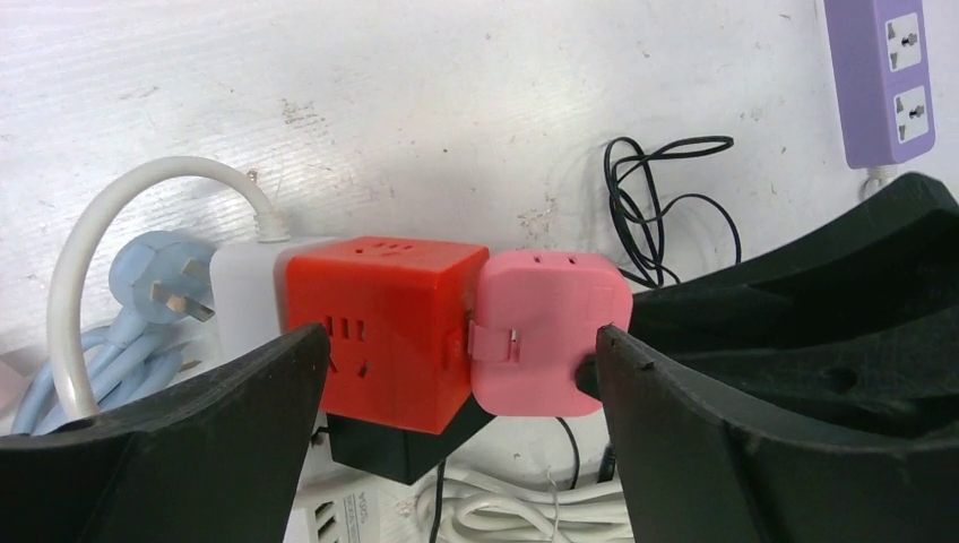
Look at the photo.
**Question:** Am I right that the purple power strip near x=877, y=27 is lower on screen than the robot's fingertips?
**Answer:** no

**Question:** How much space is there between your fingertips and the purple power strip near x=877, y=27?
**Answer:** around 37.4 centimetres

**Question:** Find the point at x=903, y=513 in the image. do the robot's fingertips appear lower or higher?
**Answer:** higher

